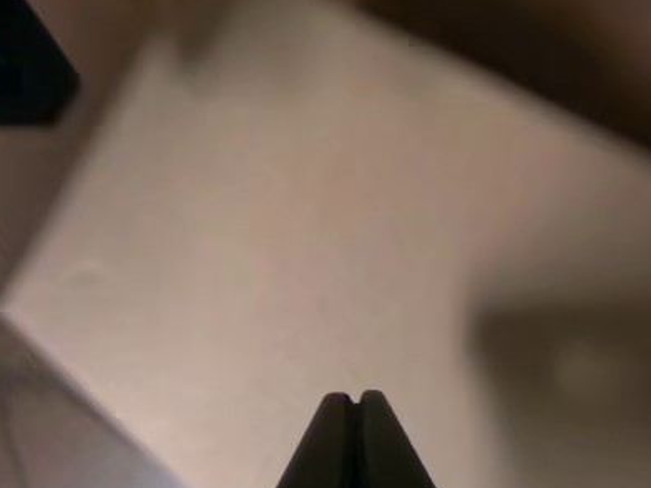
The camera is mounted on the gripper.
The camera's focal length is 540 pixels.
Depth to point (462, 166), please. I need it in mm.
133 mm
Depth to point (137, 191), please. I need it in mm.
164 mm
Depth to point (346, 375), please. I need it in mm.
139 mm
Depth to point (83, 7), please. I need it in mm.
313 mm
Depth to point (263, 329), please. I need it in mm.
147 mm
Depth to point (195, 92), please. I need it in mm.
159 mm
